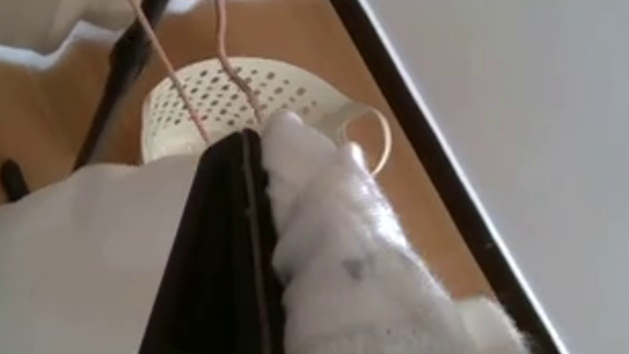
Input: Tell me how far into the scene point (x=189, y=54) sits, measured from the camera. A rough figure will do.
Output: 160 centimeters
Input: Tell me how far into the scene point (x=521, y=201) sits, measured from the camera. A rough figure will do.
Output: 163 centimeters
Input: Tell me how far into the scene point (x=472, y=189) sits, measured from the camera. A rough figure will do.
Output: 172 centimeters
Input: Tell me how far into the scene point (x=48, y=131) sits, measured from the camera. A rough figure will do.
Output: 139 centimeters
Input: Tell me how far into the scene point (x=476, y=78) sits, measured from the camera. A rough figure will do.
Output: 160 centimeters
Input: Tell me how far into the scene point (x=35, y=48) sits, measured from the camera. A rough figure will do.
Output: 138 centimeters
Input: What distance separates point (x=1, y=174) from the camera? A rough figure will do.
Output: 130 centimeters
